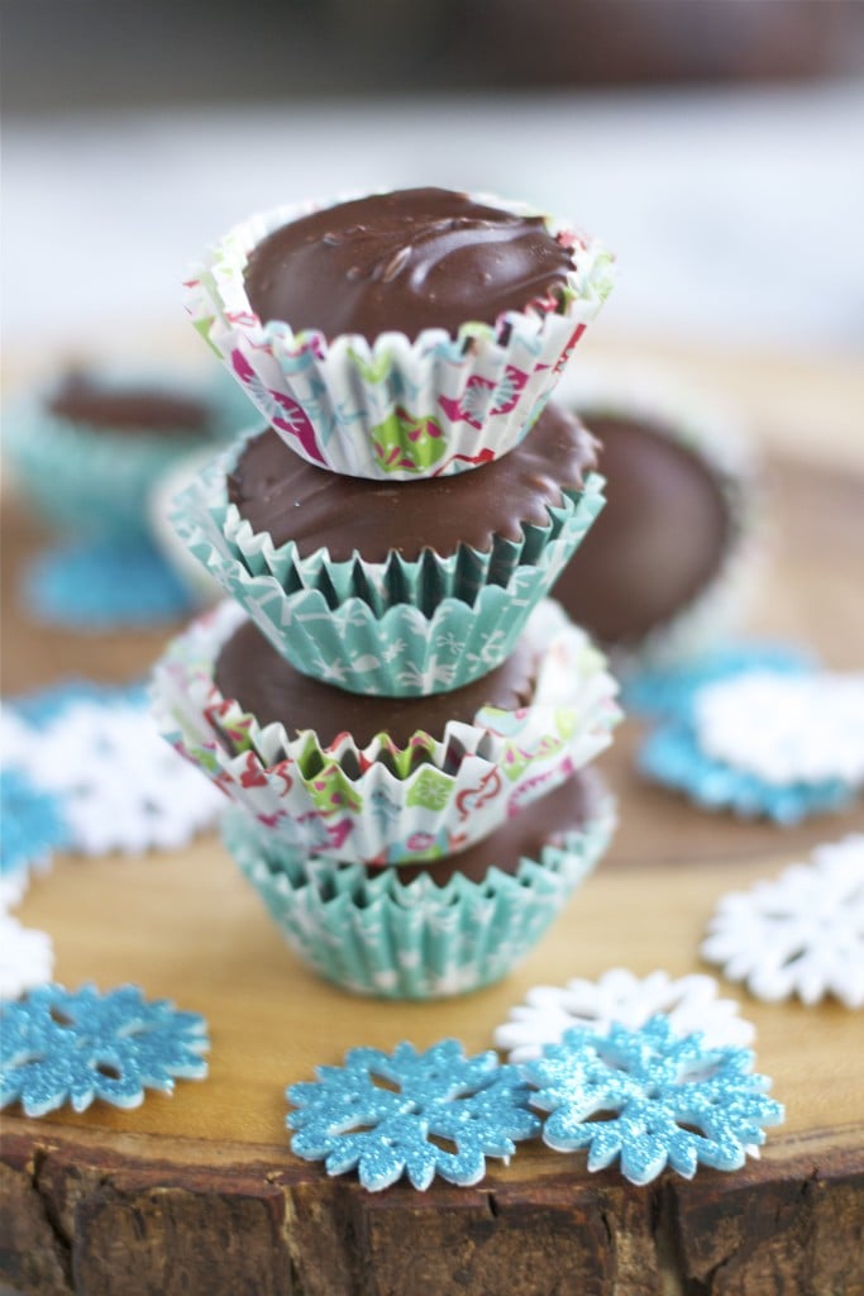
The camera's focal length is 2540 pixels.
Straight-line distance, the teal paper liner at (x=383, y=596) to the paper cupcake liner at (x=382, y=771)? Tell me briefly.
Looks like 1.8 cm.

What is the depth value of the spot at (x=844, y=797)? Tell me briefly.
Approximately 32.0 cm.

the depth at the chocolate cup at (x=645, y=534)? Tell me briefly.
It's roughly 34.8 cm from the lens.

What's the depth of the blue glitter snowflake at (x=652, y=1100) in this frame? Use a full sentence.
The camera is 25.9 cm from the blue glitter snowflake at (x=652, y=1100).

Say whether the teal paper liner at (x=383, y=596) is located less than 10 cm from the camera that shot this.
nope

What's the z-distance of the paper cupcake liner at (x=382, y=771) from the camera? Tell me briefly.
Somewhere near 25.9 cm.

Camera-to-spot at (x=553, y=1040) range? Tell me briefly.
It's 27.2 cm away.

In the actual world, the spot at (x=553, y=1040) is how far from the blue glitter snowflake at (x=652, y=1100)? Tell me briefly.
Roughly 1.6 cm.

